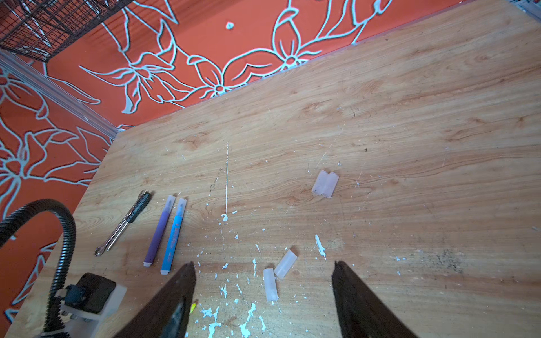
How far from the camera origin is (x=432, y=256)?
0.711 feet

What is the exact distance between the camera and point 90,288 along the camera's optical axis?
0.218 m

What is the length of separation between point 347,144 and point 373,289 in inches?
7.88

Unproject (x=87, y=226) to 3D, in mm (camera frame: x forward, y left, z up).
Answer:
(516, 481, -162)

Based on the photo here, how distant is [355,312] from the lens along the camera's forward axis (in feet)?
0.243

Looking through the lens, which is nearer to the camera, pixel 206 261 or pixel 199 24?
pixel 206 261

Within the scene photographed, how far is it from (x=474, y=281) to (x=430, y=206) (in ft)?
0.255

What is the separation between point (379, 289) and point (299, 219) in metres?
0.123

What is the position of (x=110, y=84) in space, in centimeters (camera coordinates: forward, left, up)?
(61.0, 49.5, 23.7)

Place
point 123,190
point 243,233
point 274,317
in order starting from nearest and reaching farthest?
point 274,317
point 243,233
point 123,190

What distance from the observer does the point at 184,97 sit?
2.087 feet

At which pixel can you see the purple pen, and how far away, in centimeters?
(159, 234), 38.9 centimeters

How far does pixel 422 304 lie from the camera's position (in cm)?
20.1

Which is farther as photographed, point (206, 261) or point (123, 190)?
point (123, 190)

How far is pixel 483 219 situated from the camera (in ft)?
0.705

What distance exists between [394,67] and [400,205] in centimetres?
26.7

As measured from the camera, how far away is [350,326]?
0.079m

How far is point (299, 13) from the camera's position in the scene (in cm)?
43.7
